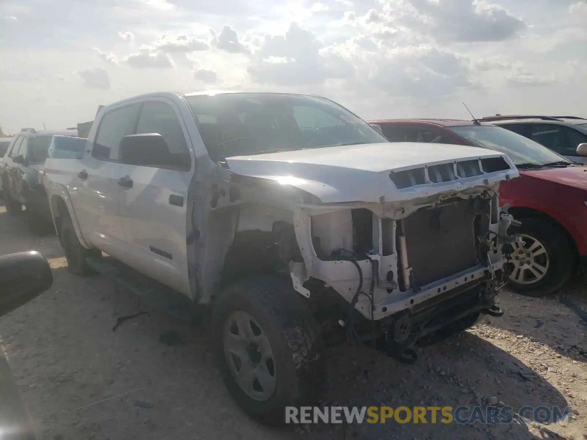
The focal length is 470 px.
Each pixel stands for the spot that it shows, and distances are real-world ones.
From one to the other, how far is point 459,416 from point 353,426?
66cm

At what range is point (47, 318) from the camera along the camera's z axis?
15.1ft

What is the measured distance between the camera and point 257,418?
9.21 ft

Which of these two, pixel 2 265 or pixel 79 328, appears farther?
pixel 79 328

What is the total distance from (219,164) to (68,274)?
151 inches

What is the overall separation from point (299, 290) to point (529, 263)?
10.2 ft

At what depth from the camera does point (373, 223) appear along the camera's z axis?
253 centimetres

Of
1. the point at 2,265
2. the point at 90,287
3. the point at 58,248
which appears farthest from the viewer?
the point at 58,248

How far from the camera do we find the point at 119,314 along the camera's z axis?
464cm

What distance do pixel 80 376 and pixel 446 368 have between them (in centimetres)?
268

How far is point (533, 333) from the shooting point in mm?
3918

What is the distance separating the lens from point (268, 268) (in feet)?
10.1

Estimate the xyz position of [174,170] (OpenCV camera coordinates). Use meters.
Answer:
(-0.84, -0.35, 3.36)

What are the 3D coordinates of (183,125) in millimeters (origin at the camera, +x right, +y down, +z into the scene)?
(-788, -677, 3395)

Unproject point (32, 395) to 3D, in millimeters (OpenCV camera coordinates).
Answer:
(-1804, 1218, 3266)

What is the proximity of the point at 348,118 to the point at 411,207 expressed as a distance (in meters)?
1.79

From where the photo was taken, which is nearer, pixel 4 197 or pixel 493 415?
pixel 493 415

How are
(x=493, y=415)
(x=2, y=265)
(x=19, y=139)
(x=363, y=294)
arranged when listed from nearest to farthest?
(x=2, y=265)
(x=363, y=294)
(x=493, y=415)
(x=19, y=139)

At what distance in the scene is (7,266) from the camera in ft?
4.53

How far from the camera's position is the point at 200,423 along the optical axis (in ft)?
9.54

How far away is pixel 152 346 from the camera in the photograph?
394cm

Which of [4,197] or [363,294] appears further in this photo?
[4,197]

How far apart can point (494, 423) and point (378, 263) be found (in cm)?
130
